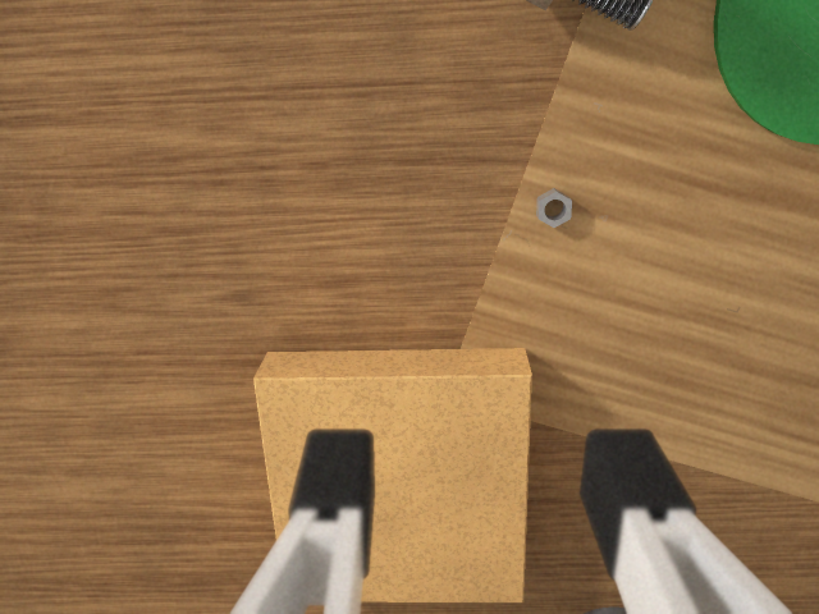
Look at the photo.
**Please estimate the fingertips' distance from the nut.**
7.3 in

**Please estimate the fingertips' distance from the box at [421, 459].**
7.6 in

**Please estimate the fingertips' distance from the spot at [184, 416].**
9.8 in

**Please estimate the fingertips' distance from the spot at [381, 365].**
7.3 in

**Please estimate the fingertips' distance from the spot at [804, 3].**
9.0 in

